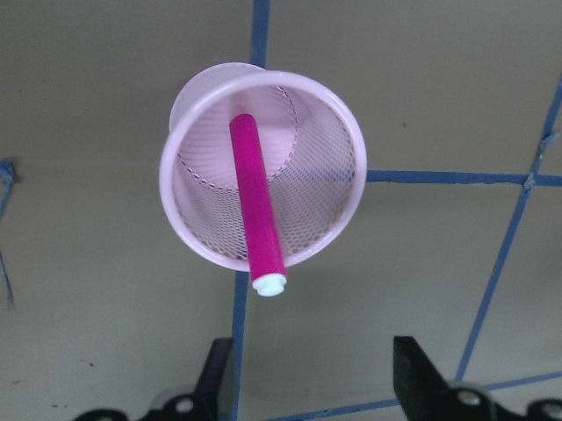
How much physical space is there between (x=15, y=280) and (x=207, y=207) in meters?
0.143

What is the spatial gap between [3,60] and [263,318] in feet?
0.794

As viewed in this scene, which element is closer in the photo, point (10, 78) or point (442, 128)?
point (10, 78)

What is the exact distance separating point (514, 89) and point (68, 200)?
0.319 m

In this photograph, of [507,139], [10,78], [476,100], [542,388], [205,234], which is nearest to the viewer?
[205,234]

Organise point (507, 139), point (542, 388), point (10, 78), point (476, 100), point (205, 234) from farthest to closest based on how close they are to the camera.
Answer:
point (542, 388)
point (507, 139)
point (476, 100)
point (10, 78)
point (205, 234)

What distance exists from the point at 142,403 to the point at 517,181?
35.9cm

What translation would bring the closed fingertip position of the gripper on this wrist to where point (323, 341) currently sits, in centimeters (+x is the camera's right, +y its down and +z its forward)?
(2.4, 5.7, 19.7)

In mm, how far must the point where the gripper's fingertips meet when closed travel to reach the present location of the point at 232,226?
87

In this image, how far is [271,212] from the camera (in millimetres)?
175

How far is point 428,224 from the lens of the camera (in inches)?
13.12

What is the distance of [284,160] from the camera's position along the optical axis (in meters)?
0.264

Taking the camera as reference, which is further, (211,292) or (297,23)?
(211,292)

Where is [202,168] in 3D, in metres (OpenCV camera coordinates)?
(-0.051, -0.026, 0.258)

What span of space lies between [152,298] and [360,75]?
0.212 metres

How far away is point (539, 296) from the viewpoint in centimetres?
40.8

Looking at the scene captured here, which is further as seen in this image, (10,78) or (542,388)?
(542,388)

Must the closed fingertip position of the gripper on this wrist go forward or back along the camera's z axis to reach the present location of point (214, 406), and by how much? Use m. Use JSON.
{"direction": "back", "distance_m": 0.048}

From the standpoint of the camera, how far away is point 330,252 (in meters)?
0.319

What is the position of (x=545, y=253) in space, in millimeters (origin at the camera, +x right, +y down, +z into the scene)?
(249, 41, 385)

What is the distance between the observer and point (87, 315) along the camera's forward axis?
0.942 ft

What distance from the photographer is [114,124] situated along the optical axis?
0.241 meters

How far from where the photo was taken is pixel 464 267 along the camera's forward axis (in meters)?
0.364

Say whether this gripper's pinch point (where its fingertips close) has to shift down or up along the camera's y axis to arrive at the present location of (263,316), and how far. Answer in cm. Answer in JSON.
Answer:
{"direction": "down", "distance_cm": 2.7}

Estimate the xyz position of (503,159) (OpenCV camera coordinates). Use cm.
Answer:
(17.6, -4.1, 32.6)

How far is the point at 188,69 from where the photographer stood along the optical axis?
0.238m

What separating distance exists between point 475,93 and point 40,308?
1.114 feet
